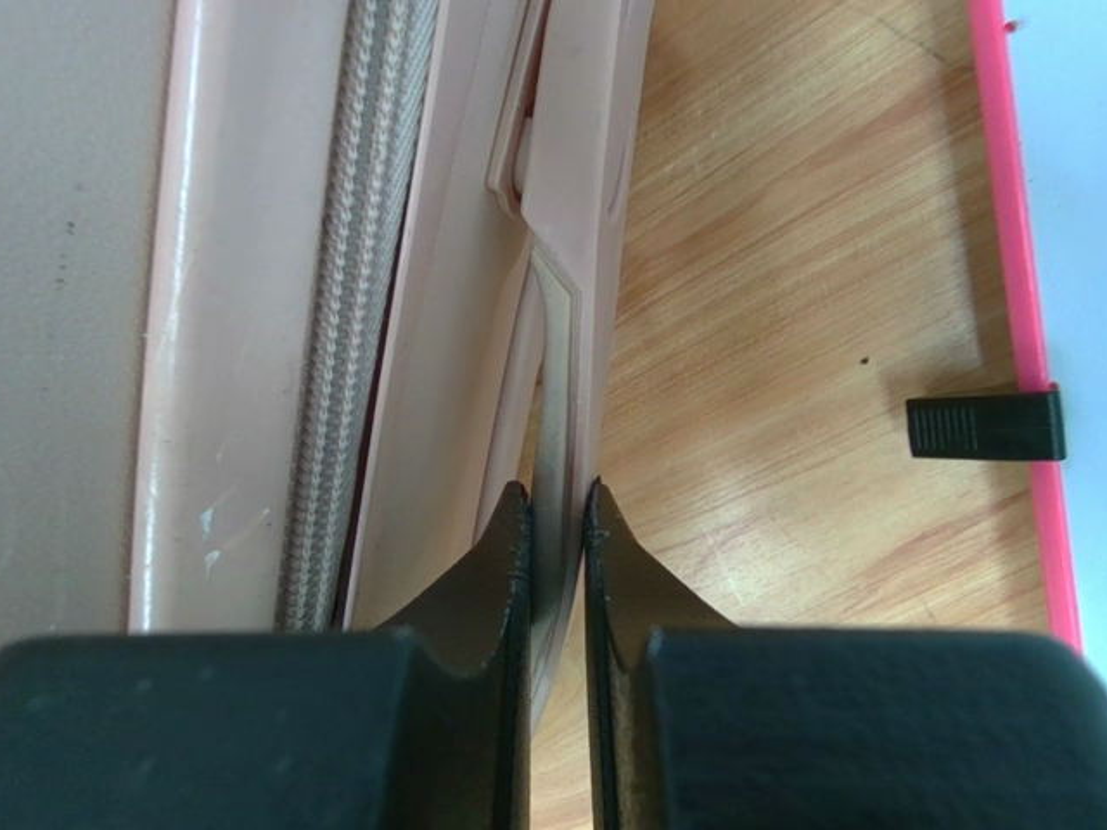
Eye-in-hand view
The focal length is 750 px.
Q1. Determine the physical width of the black ribbed clip at 981,427. (in centimeters)
A1. Roughly 1.2 centimetres

Q2. What is the longest measurement of the black ribbed clip at 981,427 (centimeters)?
A2. Roughly 2.9 centimetres

